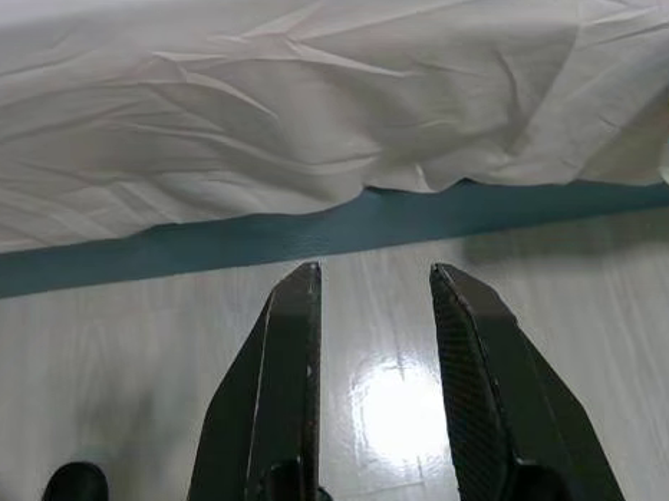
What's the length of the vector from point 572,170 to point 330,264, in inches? About 12.6 inches
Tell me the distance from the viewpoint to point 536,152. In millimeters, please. About 473 millimeters
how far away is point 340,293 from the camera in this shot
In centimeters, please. About 72.4 centimeters
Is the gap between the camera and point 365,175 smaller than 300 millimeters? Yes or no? No
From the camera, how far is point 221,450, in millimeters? About 72 millimeters
